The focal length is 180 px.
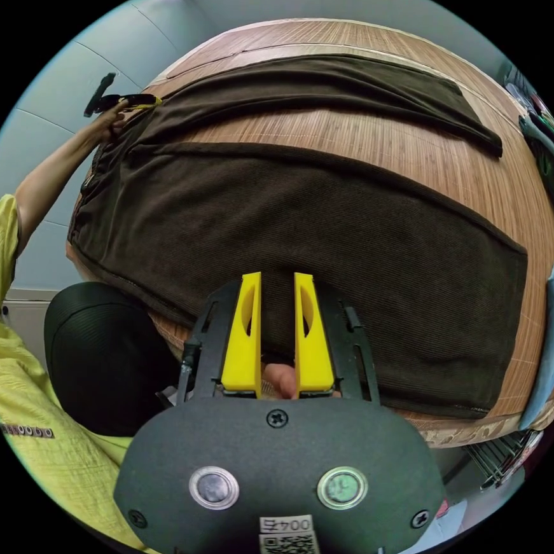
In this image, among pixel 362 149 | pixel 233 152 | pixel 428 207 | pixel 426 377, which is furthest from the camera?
pixel 233 152

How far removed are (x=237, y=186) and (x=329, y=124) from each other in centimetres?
16.4

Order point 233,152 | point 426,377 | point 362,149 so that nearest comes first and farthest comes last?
point 426,377
point 362,149
point 233,152

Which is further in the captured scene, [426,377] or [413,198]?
[413,198]

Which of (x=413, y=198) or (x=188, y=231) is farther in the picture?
(x=188, y=231)

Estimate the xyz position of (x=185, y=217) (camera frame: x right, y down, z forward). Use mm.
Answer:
(-133, -87, 232)

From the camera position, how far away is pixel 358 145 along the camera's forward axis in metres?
0.189

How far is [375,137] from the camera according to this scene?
7.23 inches

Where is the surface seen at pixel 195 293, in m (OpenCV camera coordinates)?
(-0.104, 0.020, 0.213)

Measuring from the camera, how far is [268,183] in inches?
8.09

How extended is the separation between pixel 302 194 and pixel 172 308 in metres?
0.223

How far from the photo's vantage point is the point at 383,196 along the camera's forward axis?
0.176 meters

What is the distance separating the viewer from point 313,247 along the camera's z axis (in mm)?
188

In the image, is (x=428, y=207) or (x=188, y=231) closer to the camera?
(x=428, y=207)

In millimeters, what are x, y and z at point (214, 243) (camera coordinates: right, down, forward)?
(-78, -43, 214)

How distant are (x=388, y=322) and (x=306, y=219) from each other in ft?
0.469

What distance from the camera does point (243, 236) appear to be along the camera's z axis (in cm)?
20.6

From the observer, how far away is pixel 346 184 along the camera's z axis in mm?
187

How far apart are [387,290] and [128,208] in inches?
18.18

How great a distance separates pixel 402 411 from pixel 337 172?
0.998 feet

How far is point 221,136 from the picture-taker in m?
0.236

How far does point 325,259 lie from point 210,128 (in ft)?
1.014

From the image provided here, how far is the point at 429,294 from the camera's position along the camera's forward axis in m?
0.155
